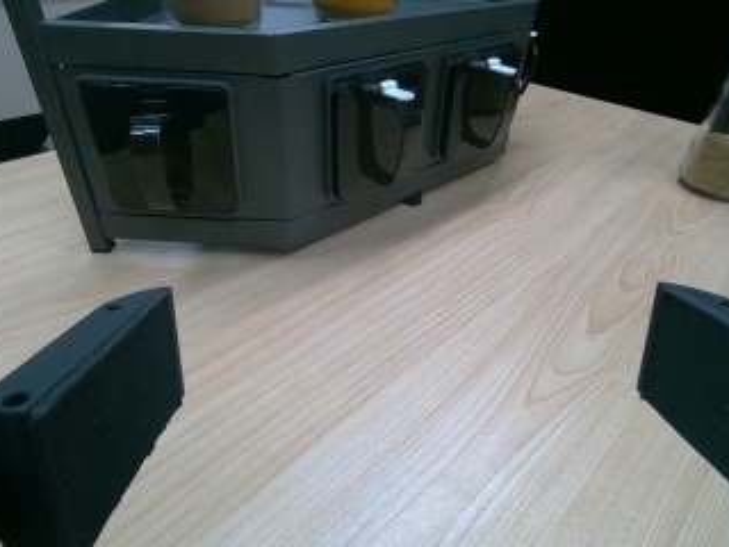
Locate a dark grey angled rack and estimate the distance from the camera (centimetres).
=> (285, 112), 31.9 cm
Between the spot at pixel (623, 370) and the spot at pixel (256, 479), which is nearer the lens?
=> the spot at pixel (256, 479)
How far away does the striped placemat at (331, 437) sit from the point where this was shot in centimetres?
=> I can't find the striped placemat in this picture.
